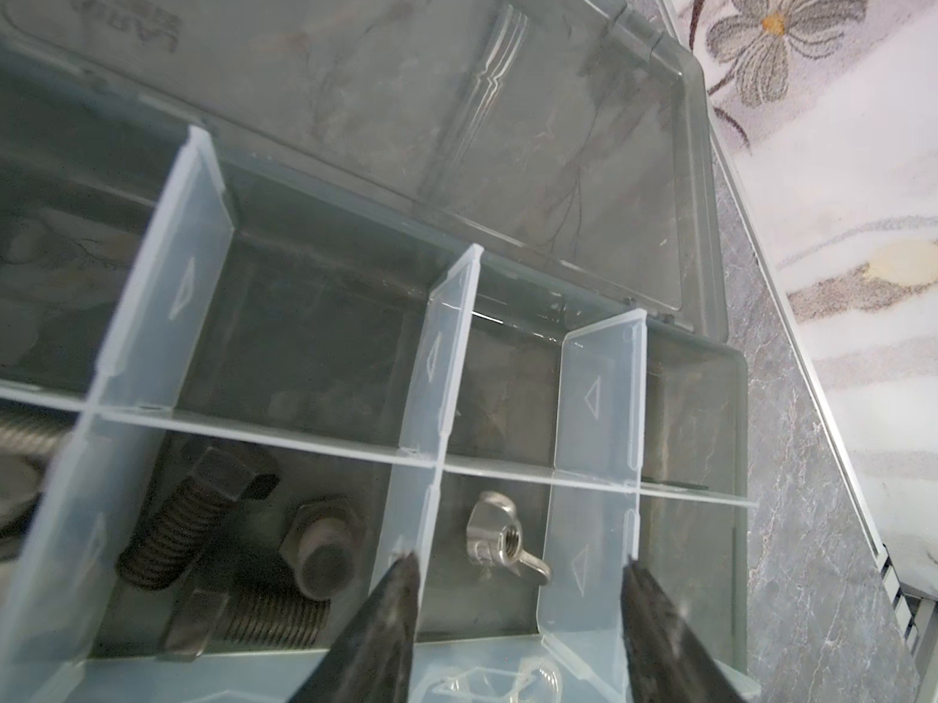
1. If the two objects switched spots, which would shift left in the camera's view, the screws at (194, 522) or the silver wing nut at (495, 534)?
the silver wing nut
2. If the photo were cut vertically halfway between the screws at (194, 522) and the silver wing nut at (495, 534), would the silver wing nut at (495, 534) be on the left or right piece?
right
